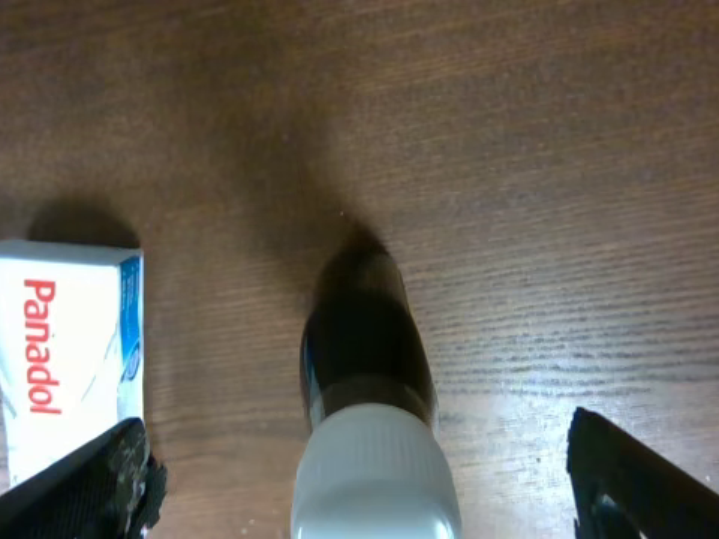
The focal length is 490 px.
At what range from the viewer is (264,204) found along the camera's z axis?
176 millimetres

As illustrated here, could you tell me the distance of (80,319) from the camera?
156 mm

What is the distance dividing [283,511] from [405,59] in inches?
7.55

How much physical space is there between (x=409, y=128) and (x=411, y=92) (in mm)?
12

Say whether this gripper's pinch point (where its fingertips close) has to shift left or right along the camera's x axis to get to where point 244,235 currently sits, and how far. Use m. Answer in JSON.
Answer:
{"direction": "left", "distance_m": 0.039}

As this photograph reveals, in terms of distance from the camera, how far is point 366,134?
17.0 cm

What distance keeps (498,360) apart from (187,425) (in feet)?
0.429

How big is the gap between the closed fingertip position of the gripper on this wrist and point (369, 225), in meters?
0.098

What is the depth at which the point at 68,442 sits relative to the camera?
16.5 centimetres

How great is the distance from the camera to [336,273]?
184 millimetres

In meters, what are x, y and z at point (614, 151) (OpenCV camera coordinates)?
(0.089, -0.041, 0.173)

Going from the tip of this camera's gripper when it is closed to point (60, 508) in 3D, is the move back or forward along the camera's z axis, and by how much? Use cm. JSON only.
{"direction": "back", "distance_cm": 2.9}

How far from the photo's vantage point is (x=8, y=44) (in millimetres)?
160

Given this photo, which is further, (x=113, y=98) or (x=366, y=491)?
(x=113, y=98)

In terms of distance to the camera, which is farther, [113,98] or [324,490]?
[113,98]

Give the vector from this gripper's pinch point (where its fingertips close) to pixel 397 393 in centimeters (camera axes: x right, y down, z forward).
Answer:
(1.2, -1.0, 0.4)

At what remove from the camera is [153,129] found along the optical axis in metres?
0.169

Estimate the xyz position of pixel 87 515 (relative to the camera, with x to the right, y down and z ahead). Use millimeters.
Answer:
(-42, 38, 74)

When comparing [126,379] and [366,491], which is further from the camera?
[126,379]

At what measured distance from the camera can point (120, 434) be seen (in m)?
0.083

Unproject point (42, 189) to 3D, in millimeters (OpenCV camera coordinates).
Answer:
(-117, -30, 174)

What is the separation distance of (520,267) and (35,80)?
186 mm

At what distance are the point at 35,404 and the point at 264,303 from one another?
85mm

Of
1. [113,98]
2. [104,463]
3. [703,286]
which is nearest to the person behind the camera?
[104,463]

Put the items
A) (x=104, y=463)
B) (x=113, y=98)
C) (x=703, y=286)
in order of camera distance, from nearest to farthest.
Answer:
1. (x=104, y=463)
2. (x=113, y=98)
3. (x=703, y=286)

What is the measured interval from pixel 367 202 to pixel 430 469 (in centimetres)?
11.1

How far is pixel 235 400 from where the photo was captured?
0.199 metres
